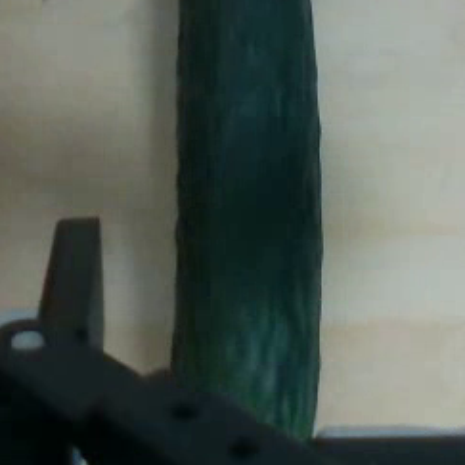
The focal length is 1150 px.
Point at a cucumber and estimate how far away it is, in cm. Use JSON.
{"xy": [247, 64], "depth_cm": 29.9}
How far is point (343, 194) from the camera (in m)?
0.33
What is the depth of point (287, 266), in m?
0.29
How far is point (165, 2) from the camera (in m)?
0.34
